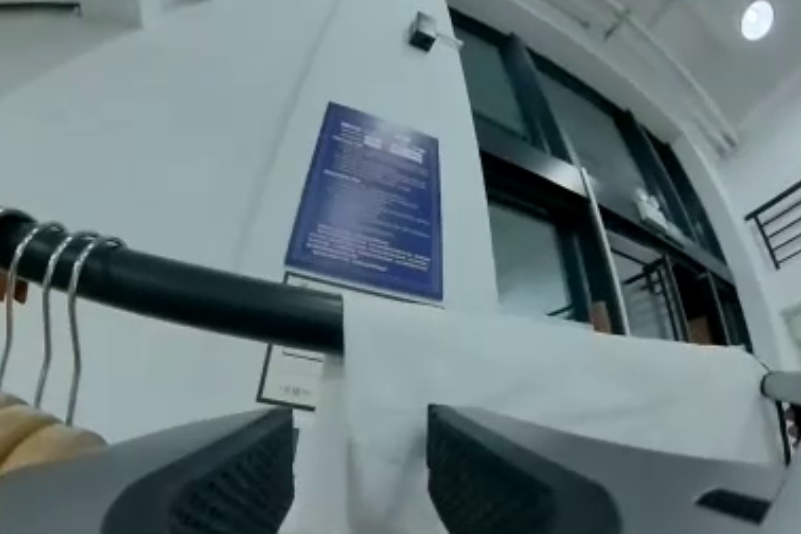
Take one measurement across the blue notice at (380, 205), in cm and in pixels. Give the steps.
Real size ~ 30.0 cm
Edge pixels: (303, 186), (443, 222)
Size in the image = sqrt((443 - 303)**2 + (222 - 186)**2) = 145 px
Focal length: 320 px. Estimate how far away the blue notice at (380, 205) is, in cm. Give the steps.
Depth = focal length * real size / size in the image = 320 * 30.0 / 145 = 66.2 cm
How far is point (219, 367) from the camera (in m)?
0.424
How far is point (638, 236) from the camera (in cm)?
164.0
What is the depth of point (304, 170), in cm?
62.5
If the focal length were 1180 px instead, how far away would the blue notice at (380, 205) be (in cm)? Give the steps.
Depth = focal length * real size / size in the image = 1180 * 30.0 / 145 = 244.1 cm
